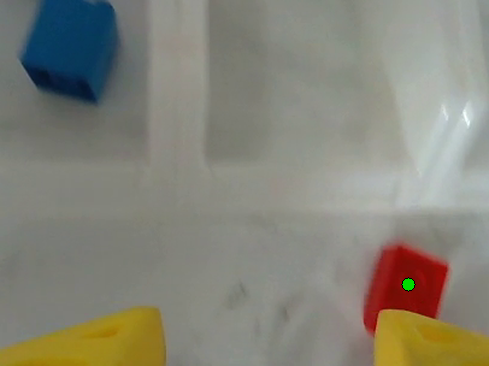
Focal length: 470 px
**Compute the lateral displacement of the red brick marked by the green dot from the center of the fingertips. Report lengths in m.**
0.070 right

